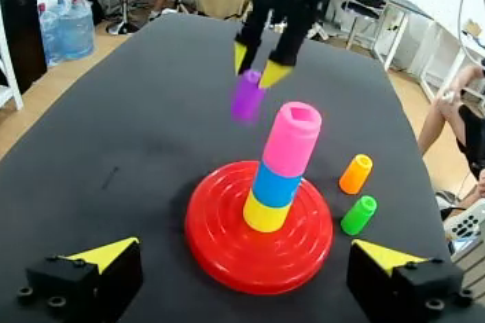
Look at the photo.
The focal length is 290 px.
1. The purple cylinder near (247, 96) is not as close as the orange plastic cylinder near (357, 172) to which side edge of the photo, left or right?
Right
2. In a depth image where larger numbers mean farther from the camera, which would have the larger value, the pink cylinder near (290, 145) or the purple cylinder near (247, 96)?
The purple cylinder
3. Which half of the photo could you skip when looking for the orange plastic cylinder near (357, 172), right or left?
Left
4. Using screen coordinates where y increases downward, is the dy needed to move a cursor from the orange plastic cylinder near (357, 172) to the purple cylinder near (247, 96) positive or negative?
Negative
